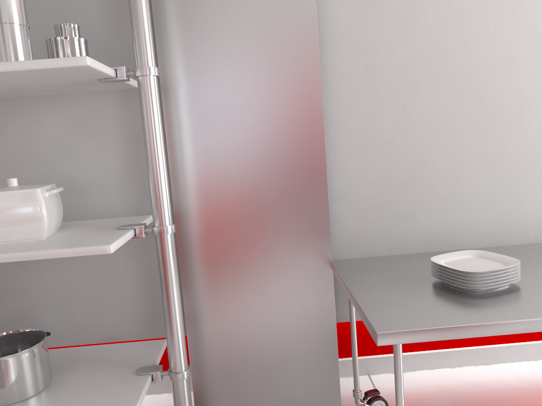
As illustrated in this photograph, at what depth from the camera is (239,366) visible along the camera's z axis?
6.22 ft

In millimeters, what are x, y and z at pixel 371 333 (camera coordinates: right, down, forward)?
(262, 341, 1227)

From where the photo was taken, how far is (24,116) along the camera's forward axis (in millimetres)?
1806

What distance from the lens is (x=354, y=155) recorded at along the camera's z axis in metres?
1.87

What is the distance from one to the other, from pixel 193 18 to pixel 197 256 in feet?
2.92

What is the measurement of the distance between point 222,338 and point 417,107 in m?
1.20

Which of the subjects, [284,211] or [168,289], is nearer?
[168,289]

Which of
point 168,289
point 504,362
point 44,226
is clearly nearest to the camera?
point 44,226

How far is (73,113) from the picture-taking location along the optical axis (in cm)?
181

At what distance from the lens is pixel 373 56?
182 cm

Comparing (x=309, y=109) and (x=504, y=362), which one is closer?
(x=309, y=109)

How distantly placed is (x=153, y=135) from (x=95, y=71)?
257mm

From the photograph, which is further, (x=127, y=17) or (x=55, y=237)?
(x=127, y=17)

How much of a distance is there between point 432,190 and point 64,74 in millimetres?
1400

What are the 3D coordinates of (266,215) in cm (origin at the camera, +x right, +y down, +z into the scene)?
(-2, 5, 182)

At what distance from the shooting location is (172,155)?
5.83 ft

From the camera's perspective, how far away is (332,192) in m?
1.89

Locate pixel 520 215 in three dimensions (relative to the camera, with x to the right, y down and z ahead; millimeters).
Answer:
(1021, 53, 1925)

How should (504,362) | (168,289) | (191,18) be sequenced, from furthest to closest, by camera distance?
(504,362) → (191,18) → (168,289)

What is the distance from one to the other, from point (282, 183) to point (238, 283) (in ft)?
1.42

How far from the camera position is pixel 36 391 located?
5.01 feet

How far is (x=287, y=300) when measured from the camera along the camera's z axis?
187cm

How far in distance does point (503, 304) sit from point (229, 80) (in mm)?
1173
